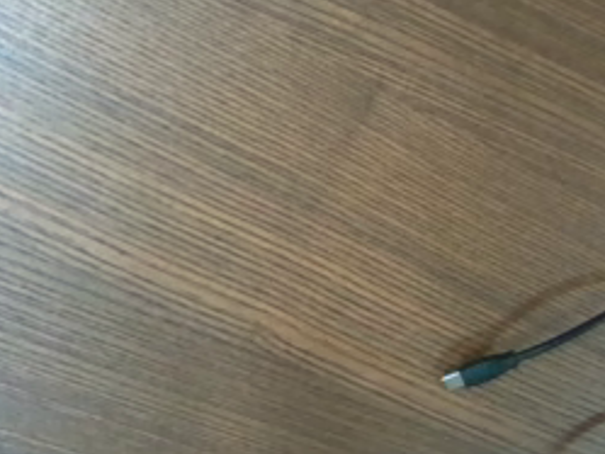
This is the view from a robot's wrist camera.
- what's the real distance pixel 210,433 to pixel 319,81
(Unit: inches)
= 5.1
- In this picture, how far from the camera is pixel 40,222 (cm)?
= 27.1
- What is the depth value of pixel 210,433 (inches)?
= 11.1
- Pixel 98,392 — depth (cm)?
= 27.8
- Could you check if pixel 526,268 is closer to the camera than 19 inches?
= yep
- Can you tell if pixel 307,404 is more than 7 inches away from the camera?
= yep
